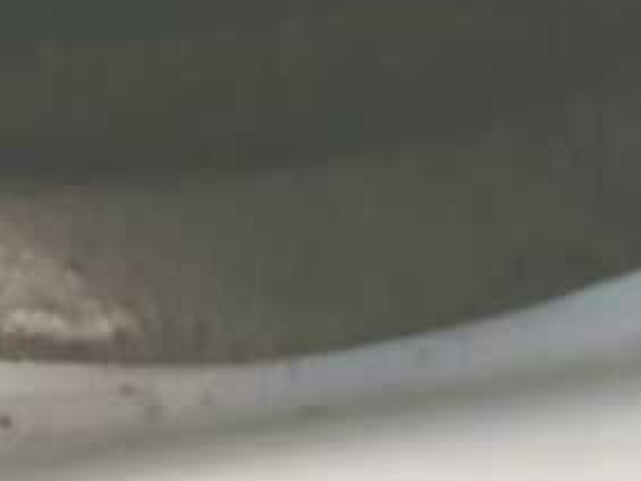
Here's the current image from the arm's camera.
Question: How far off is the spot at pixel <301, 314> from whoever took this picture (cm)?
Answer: Roughly 10.0 centimeters

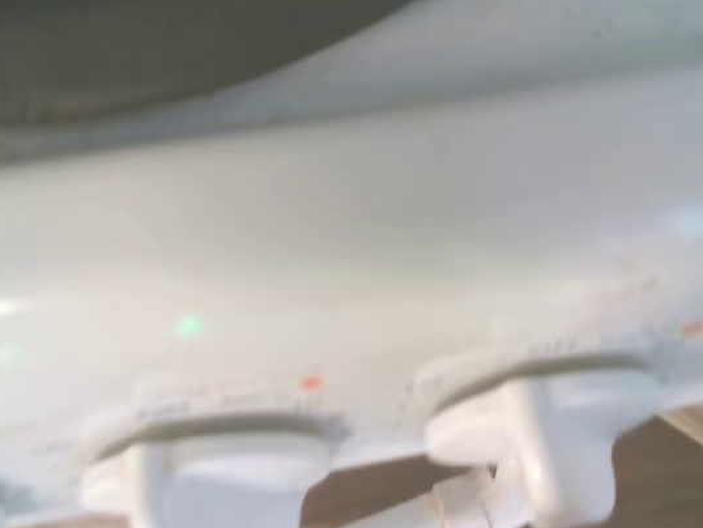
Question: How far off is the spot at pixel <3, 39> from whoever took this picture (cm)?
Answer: Roughly 10.7 centimeters

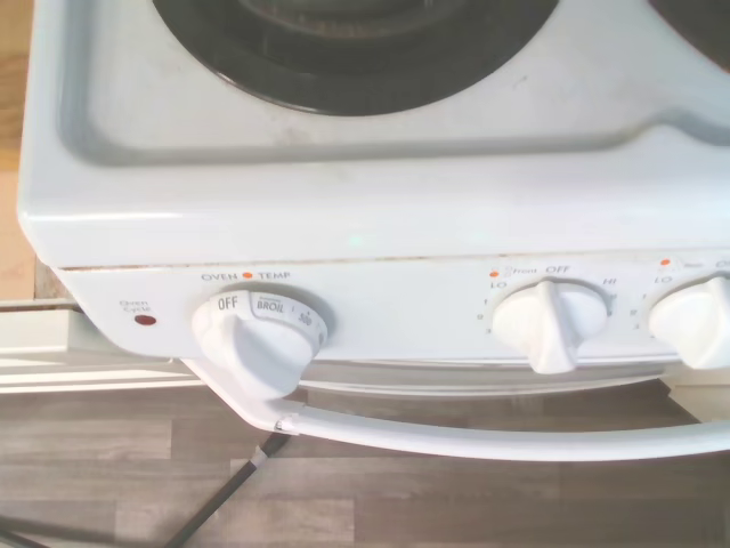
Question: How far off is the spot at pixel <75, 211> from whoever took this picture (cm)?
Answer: Roughly 26.2 centimeters

